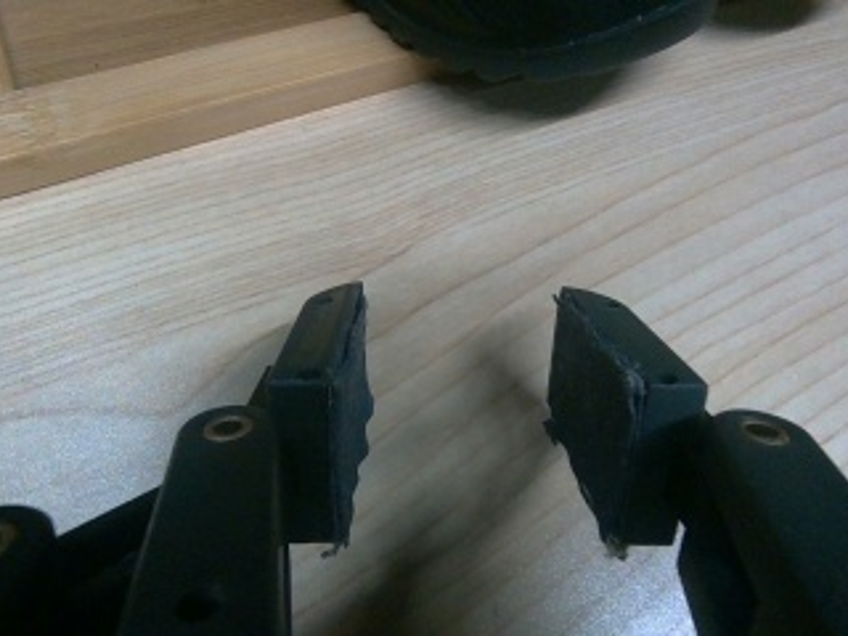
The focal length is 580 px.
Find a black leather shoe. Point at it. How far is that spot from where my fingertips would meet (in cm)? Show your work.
Where the fingertips would meet: at (457, 356), depth ≈ 11.4 cm
Black leather shoe: at (499, 38), depth ≈ 12.6 cm
Ahead = object depth − fingertip depth = 12.6 − 11.4 = 1.2 cm
Right of the fingertips ≈ 1.0 cm
Down from the fingertips ≈ -6.9 cm
Total distance = √(ahead² + right² + down²) = √(1.2² + 1.0² + (-6.9)²) = 7.1 cm
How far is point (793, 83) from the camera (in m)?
0.170
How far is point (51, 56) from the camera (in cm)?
14.0
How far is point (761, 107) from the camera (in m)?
0.163
